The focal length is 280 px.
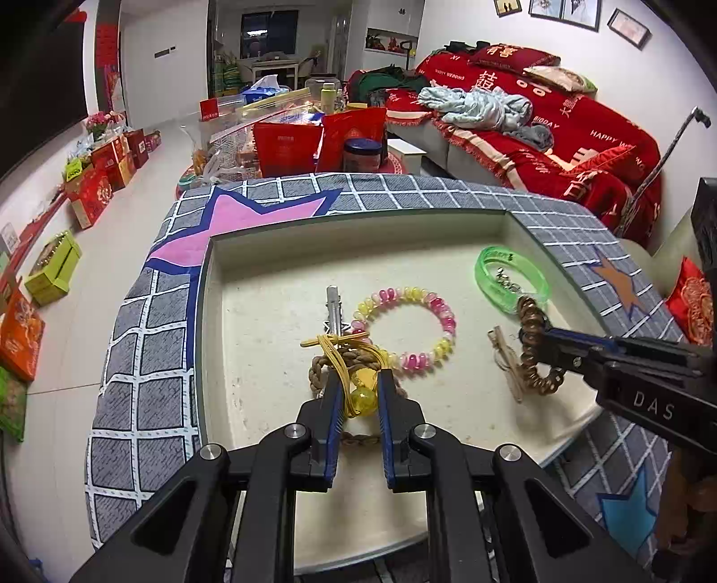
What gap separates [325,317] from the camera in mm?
186

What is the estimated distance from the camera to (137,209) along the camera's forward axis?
1236 millimetres

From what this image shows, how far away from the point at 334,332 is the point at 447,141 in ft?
5.099

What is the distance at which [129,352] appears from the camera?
14.7 centimetres

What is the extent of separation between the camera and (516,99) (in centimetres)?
118.0

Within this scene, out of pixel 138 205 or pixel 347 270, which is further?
pixel 138 205

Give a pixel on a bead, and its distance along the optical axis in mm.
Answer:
(362, 399), 126 mm

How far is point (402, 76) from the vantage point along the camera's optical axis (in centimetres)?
205.2

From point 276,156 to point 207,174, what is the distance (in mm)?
174

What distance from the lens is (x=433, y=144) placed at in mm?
1439

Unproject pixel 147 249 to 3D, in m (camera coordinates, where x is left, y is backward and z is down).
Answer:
(1.037, -1.024, -0.281)

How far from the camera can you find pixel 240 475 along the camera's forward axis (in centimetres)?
6.5

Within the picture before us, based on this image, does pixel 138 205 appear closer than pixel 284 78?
Yes

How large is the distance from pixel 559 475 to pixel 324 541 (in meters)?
0.153

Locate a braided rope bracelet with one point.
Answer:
[353, 359]

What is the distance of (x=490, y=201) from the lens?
34.8 cm

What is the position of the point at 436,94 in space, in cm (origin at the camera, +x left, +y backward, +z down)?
(-45.4, -127.5, -129.2)

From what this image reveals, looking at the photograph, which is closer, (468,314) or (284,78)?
(468,314)

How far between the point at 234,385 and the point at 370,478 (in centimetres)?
9.4
